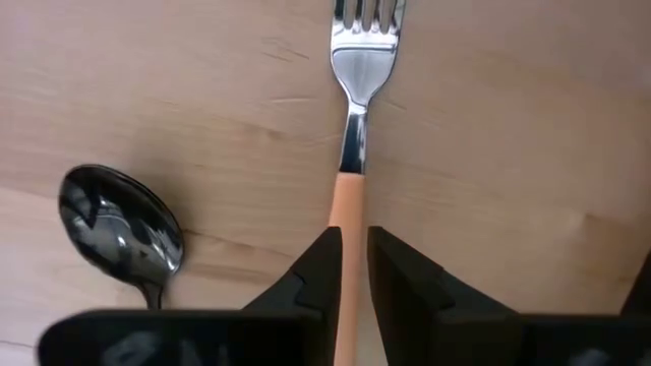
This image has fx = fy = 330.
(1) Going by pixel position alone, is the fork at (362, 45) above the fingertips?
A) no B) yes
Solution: B) yes
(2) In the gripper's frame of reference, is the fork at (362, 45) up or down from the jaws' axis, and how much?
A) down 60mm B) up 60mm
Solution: B) up 60mm
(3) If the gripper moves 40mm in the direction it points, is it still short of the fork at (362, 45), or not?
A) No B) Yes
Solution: A) No
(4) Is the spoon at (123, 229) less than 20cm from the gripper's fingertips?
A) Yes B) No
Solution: A) Yes
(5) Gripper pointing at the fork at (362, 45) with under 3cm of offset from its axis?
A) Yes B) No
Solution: B) No
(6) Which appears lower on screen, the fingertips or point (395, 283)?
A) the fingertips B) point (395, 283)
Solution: B) point (395, 283)
